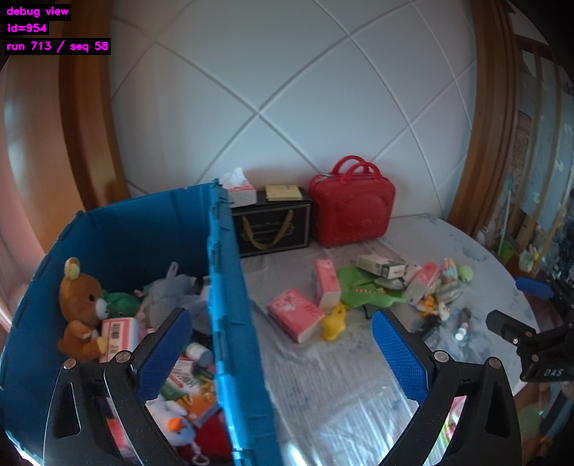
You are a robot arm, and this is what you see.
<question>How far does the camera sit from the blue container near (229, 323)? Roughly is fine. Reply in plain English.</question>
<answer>Measured from the camera, the blue container near (229, 323) is 8 inches away.</answer>
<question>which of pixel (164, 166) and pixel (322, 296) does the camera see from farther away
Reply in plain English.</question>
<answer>Out of pixel (164, 166) and pixel (322, 296), the one further from the camera is pixel (164, 166).</answer>
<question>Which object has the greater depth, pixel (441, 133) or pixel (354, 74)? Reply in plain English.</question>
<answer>For pixel (441, 133) versus pixel (354, 74), the deeper object is pixel (441, 133).</answer>
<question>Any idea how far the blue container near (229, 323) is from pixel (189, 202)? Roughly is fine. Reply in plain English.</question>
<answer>A string stretched from the blue container near (229, 323) to pixel (189, 202) would measure 15 inches.</answer>
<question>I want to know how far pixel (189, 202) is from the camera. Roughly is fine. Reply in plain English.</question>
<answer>Measured from the camera, pixel (189, 202) is 19 inches away.</answer>
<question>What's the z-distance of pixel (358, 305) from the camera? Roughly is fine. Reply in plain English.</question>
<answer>Measured from the camera, pixel (358, 305) is 20 inches away.</answer>
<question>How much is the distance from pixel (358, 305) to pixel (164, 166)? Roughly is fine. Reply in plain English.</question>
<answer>The Euclidean distance from pixel (358, 305) to pixel (164, 166) measures 27 inches.</answer>
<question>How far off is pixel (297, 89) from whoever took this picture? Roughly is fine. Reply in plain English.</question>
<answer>The z-distance from the camera to pixel (297, 89) is 22 inches.</answer>
